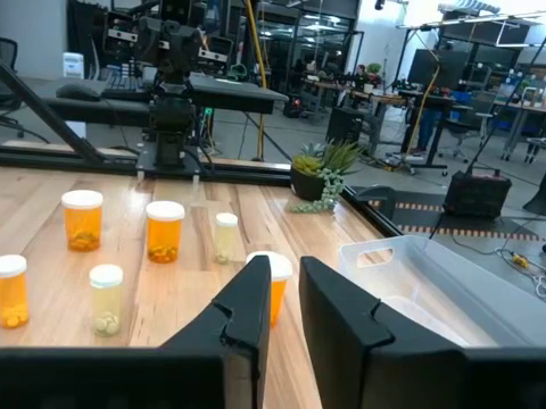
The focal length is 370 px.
To check whether a tray fits between them, you run a ruler from the round white cap at column 7, row 266 toward the small medicine bottle at column 226, row 220. Which way in the picture does it point, right or left? Answer: right
Which is horizontally closer to the image's left edge, the round white cap at column 7, row 266 or the small medicine bottle at column 226, row 220? Answer: the round white cap
